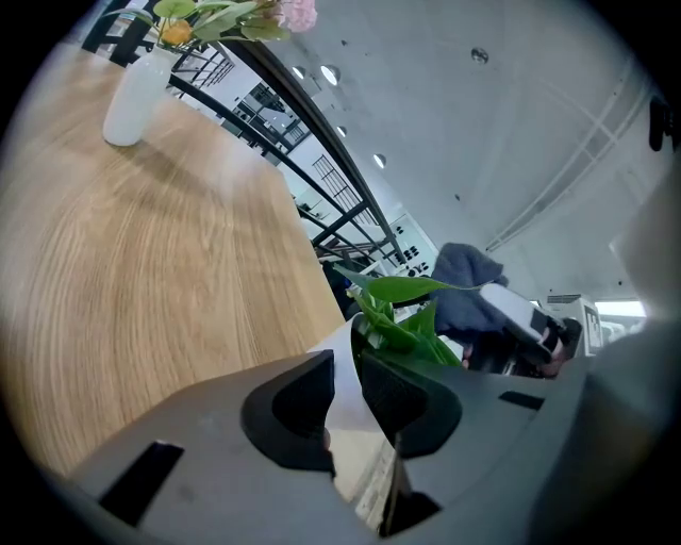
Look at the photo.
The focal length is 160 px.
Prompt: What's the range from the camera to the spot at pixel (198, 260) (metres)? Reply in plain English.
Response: The range from the camera to the spot at pixel (198, 260) is 0.136 meters.

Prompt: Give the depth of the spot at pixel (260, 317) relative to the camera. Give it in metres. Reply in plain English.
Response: The camera is separated from the spot at pixel (260, 317) by 0.170 meters.

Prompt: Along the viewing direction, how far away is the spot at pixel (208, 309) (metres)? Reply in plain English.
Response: From the viewpoint of this photo, the spot at pixel (208, 309) is 0.123 meters away.

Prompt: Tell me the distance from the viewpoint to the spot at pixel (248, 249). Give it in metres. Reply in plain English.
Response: From where the picture was taken, the spot at pixel (248, 249) is about 0.210 meters away.

